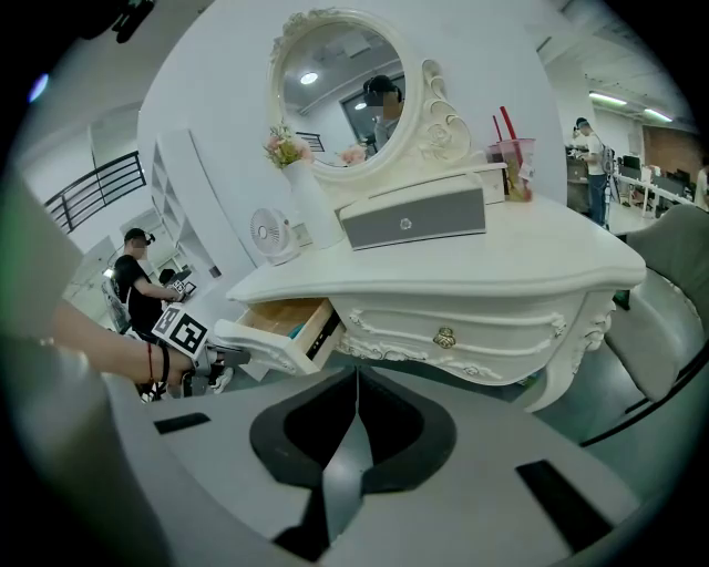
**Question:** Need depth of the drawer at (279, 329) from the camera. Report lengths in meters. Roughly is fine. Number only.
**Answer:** 0.46

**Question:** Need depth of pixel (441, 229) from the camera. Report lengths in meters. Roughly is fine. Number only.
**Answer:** 0.23

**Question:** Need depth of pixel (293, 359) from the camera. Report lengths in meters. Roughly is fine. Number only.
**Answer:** 0.25

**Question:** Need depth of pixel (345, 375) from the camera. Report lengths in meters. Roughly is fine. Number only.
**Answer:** 0.09

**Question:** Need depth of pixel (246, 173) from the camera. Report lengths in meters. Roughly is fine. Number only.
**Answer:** 0.68

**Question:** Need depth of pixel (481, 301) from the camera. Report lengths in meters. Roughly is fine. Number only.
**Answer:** 0.16

